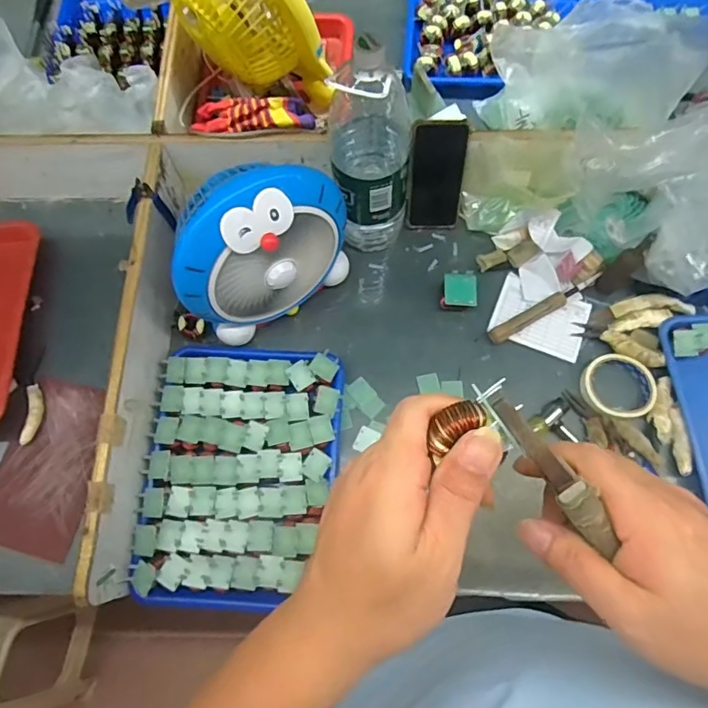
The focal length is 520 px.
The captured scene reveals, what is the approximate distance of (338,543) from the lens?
0.25 m

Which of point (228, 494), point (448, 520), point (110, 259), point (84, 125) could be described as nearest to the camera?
point (448, 520)

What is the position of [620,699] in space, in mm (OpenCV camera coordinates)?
(143, 185, 278)

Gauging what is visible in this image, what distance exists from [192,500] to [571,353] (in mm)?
558

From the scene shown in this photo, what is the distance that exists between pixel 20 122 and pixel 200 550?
2.146 ft

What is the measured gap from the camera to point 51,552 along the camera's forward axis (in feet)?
2.27

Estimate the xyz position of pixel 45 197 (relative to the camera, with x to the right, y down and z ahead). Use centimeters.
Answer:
(-51.5, -26.1, 86.6)

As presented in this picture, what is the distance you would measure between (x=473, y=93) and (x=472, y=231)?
10.54 inches

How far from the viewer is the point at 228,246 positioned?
22.72 inches

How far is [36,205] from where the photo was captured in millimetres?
870

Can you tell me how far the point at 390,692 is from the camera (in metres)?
0.29

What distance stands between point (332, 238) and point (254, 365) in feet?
0.67

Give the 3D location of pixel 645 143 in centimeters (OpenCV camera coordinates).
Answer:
(34.1, -24.6, 60.5)

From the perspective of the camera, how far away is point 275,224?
0.59m

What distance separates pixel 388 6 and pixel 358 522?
3.492 feet

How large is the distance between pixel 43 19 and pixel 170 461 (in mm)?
917

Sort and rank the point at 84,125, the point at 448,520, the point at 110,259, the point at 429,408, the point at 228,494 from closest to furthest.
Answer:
the point at 448,520
the point at 429,408
the point at 228,494
the point at 84,125
the point at 110,259

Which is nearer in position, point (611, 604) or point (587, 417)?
point (611, 604)

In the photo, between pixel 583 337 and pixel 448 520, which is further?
pixel 583 337

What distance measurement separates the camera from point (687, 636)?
0.766 ft

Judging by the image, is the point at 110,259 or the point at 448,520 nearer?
the point at 448,520

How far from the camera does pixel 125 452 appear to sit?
2.136 ft

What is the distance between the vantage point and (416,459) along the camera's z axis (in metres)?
0.25
